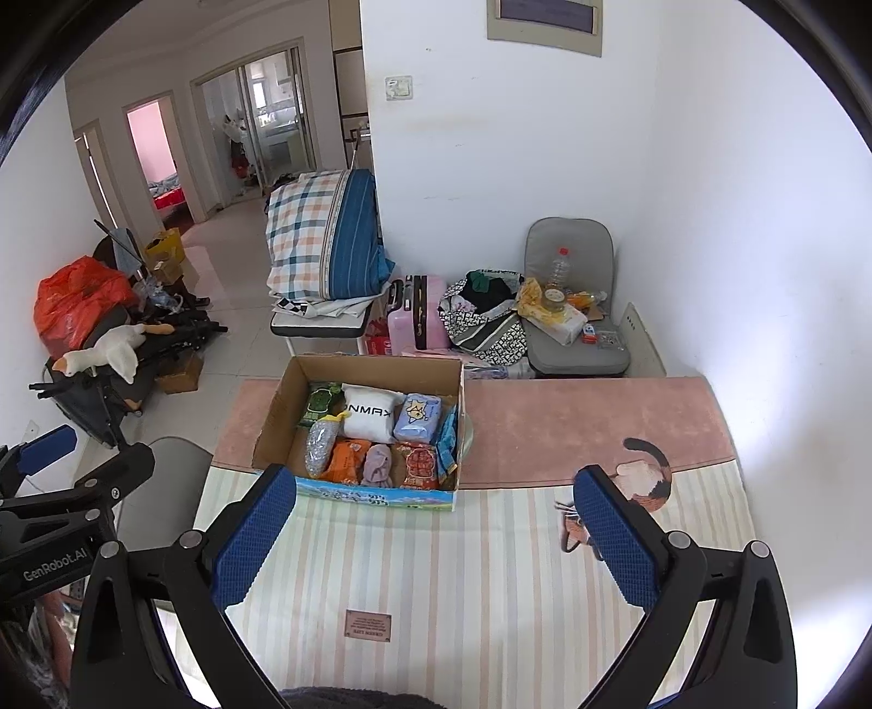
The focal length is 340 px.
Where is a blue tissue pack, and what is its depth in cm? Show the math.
Pixel: (417, 416)
Endpoints: (398, 416), (439, 422)
Size in the image = √((439 − 398)² + (422 − 416)²) = 41 px
Actual size ≈ 7.6 cm
Distance from the camera = focal length × actual size ÷ size in the image = 340 × 7.6 ÷ 41 = 63.0 cm
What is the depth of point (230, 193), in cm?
364.7
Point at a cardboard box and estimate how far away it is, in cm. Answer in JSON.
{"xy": [273, 415], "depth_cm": 55.1}
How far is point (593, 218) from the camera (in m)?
1.107
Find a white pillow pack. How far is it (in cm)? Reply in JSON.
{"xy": [369, 416], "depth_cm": 59.6}
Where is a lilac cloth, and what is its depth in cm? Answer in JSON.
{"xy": [377, 465], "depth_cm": 53.8}
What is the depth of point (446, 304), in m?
1.242
